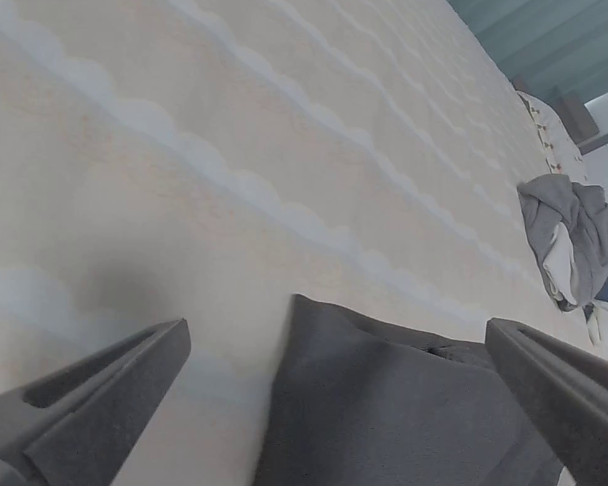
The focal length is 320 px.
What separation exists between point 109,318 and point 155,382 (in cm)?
2.9

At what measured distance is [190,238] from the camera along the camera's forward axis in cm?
12.0

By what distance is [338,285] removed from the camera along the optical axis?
0.522 feet

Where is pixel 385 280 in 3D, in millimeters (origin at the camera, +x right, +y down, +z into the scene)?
(46, 22, 183)

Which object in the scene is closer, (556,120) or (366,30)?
(366,30)

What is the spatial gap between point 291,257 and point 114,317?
0.247ft

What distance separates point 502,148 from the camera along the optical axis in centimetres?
47.7

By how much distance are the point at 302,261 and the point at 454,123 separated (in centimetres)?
31.1

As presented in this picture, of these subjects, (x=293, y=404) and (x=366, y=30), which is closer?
(x=293, y=404)

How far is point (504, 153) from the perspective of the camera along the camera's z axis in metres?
0.479

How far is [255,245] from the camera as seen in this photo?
5.38 inches

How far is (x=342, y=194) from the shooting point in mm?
180

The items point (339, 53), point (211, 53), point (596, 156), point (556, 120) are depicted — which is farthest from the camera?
point (596, 156)

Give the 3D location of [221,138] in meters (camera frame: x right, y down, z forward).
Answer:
(-0.038, -0.046, 0.138)

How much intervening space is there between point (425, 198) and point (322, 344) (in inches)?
6.26

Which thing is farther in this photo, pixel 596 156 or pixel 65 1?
pixel 596 156

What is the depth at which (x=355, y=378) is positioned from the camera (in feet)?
0.439

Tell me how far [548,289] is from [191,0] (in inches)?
22.02

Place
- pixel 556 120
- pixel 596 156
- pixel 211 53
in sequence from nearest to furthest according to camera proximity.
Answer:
pixel 211 53, pixel 556 120, pixel 596 156

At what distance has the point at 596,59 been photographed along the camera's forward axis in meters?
1.017

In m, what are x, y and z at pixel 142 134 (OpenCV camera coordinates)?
(-0.064, -0.040, 0.115)

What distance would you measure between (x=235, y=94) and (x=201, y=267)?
87mm

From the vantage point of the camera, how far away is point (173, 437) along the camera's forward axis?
0.099m
